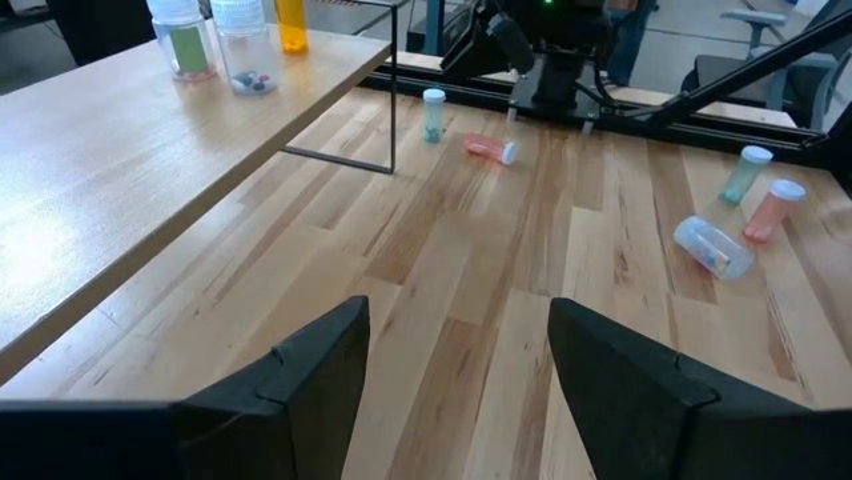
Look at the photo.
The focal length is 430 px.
- Measured only along the gripper's pointing direction, how far away from the fingertips is the pink bottle @ [786, 195] in inches? Tell me briefly.
- 11.5 in along the approach axis.
- For the next grasp on the orange bottle @ [294, 27], shift left or shift right? Tell me briefly.
- The orange bottle @ [294, 27]? left.
- Which side would I find the pink bottle @ [786, 195] on relative to my fingers, left or right? Tell me briefly.
- Confirmed: right.
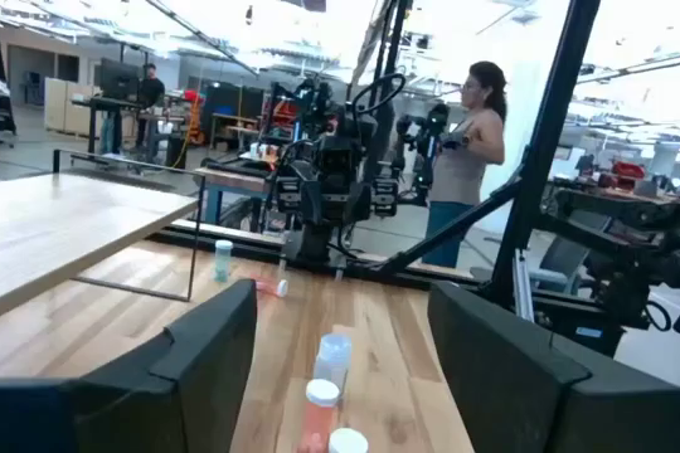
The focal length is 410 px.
- Measured only along the gripper's pointing direction, how far away from the fingertips is the pink bottle @ [320, 389] in inches? Tell me briefly.
- 6.5 in along the approach axis.
